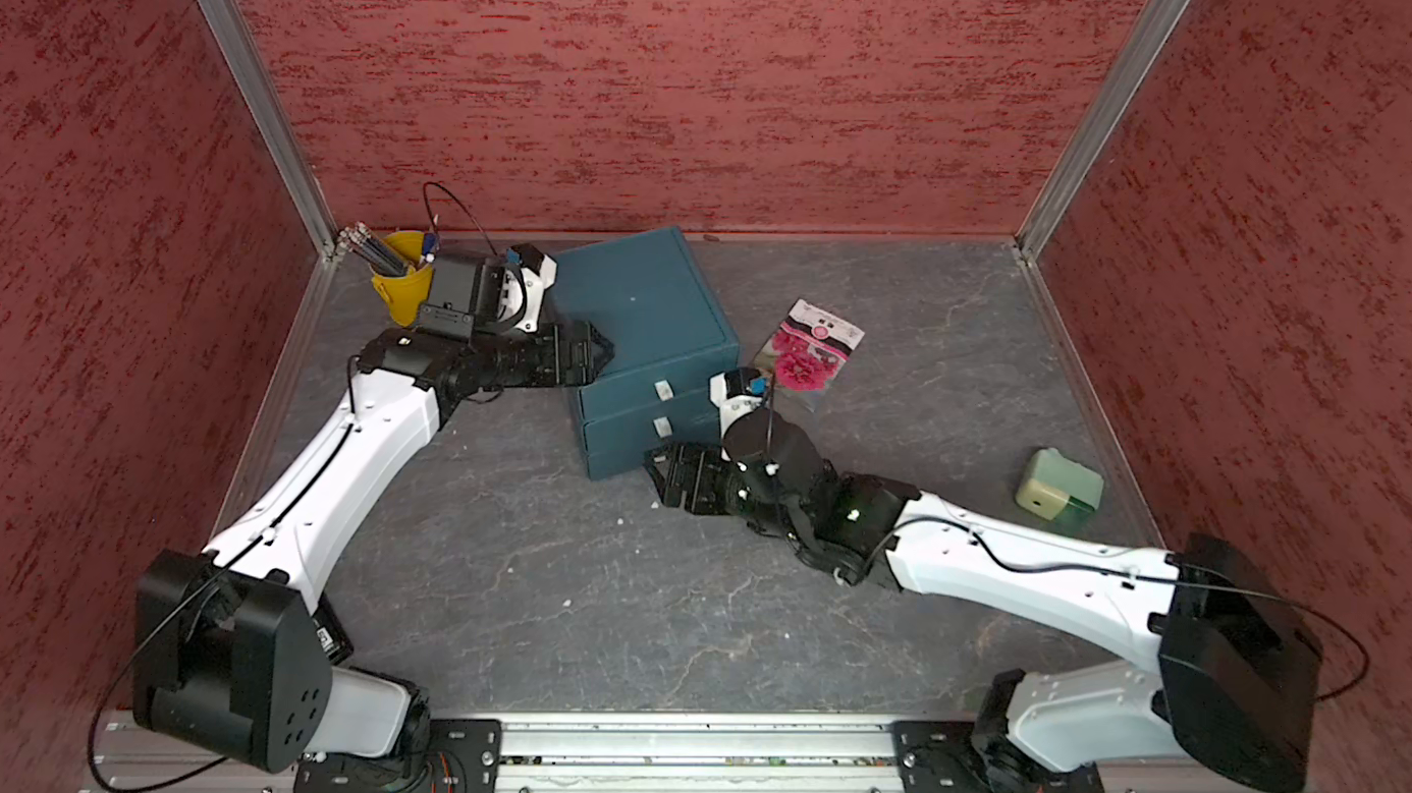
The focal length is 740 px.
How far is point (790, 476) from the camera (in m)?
0.604
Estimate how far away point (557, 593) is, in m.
0.868
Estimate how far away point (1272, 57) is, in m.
0.797
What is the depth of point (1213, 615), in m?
0.488
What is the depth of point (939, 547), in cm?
54.2
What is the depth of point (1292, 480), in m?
0.774
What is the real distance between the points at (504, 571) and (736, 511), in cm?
34.0
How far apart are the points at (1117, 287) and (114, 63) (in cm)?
128.8
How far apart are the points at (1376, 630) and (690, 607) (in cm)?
64.8
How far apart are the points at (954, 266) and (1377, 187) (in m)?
0.552
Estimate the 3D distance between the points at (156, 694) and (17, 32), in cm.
58.8
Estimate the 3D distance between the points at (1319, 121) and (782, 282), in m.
0.649
